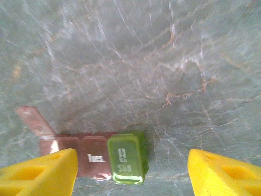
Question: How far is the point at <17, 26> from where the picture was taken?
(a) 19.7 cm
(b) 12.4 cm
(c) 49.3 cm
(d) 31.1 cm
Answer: (a) 19.7 cm

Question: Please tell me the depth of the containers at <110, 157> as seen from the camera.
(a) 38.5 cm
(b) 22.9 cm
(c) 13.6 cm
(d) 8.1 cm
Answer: (c) 13.6 cm

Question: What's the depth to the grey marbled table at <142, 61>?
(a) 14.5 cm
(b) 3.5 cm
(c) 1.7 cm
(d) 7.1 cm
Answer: (a) 14.5 cm

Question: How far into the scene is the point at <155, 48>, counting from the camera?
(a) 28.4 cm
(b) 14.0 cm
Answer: (b) 14.0 cm

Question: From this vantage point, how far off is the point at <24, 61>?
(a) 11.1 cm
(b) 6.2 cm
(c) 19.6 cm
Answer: (c) 19.6 cm

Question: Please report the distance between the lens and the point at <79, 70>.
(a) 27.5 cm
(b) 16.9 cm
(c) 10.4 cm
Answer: (b) 16.9 cm

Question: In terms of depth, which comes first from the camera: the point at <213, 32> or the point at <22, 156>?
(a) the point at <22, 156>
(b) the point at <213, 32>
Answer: (b) the point at <213, 32>

